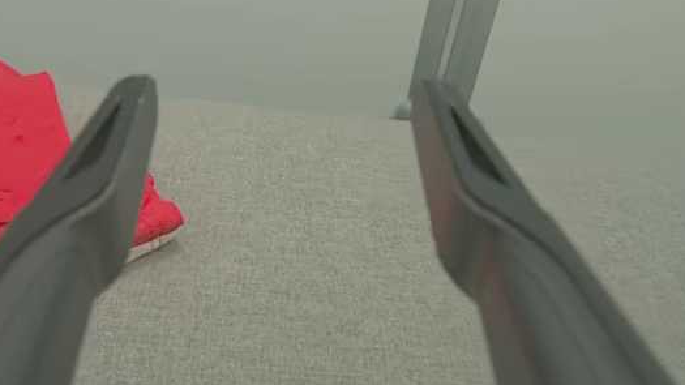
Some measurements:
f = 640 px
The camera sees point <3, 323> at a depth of 6.6 cm.
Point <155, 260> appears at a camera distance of 31.4 cm.
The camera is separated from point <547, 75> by 80.4 cm.
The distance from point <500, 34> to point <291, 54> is 25.0 cm.
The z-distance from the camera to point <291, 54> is 76.3 cm.
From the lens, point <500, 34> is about 76.8 cm away.
